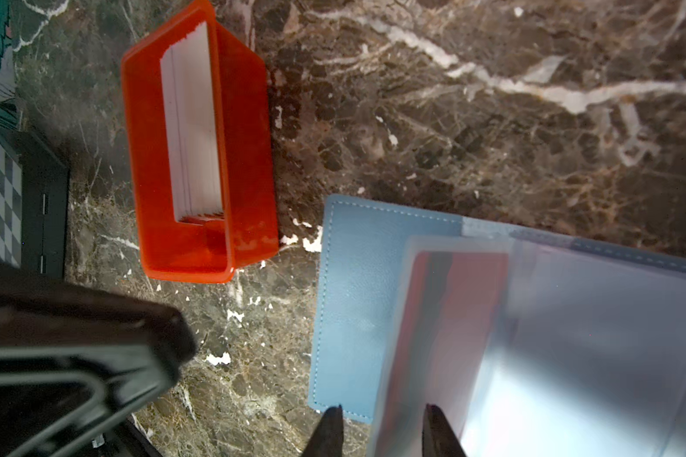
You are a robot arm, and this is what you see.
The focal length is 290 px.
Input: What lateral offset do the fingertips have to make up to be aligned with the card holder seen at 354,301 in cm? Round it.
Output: 1 cm left.
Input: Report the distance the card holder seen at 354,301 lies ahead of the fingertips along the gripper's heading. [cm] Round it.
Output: 5 cm.
